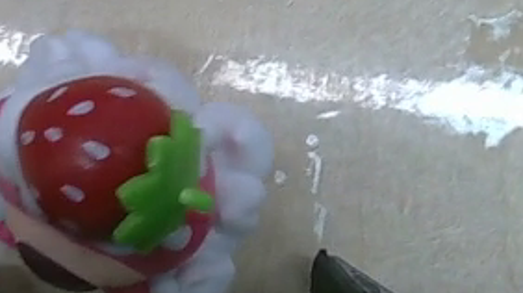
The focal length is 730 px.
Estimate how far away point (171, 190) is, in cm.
12.0
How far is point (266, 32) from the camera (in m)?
0.15
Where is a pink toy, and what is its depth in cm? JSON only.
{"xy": [123, 184], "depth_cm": 11.7}
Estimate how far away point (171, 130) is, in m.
0.12
